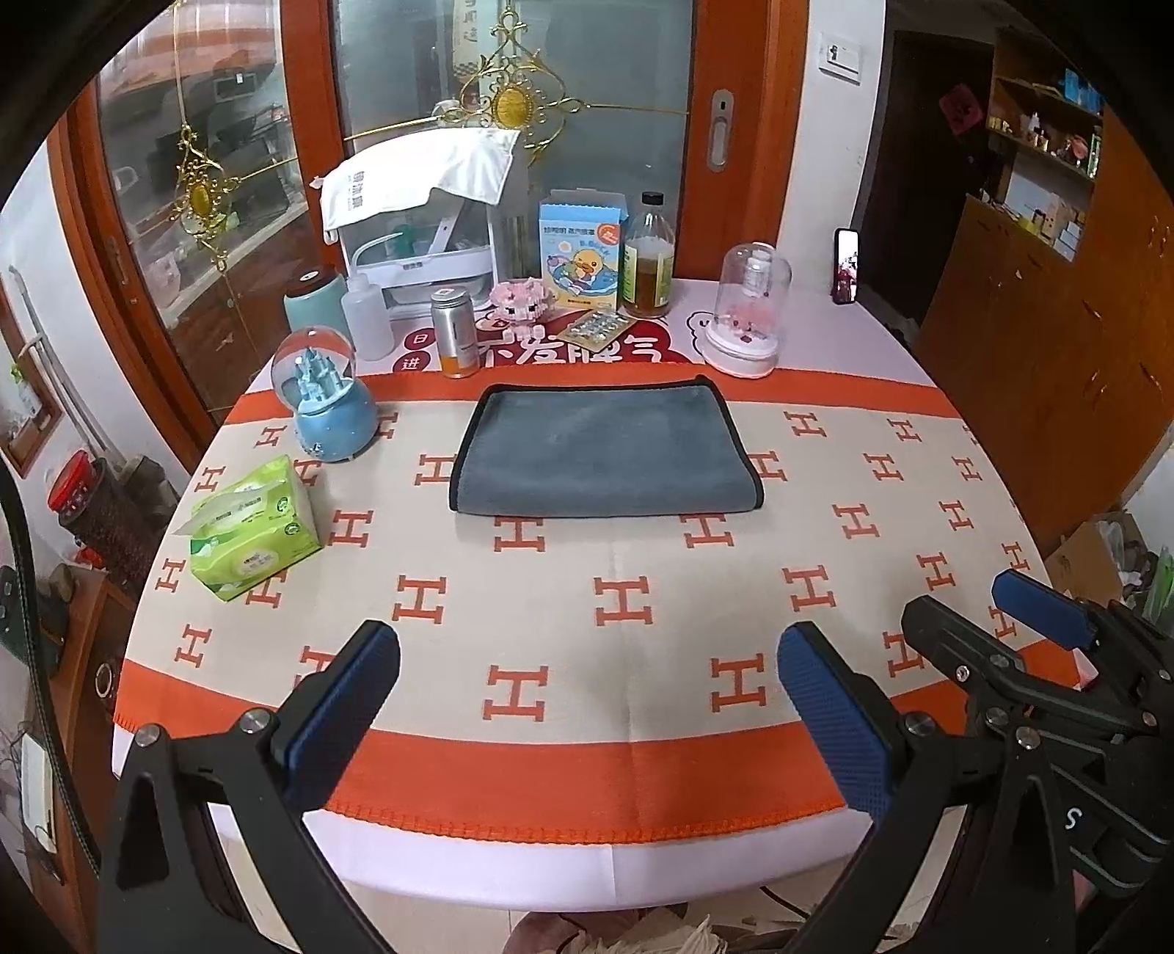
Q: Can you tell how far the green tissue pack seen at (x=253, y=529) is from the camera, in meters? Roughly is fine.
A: 0.33 meters
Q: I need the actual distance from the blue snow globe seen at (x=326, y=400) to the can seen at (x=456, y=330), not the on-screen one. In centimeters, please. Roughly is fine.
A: 18 centimeters
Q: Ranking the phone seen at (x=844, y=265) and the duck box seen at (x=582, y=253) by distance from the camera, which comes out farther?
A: the phone
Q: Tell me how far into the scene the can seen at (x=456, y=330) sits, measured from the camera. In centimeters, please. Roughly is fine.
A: 51 centimeters
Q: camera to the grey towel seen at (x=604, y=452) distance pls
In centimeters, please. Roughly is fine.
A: 45 centimeters
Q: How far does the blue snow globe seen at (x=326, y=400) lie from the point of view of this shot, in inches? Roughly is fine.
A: 16 inches
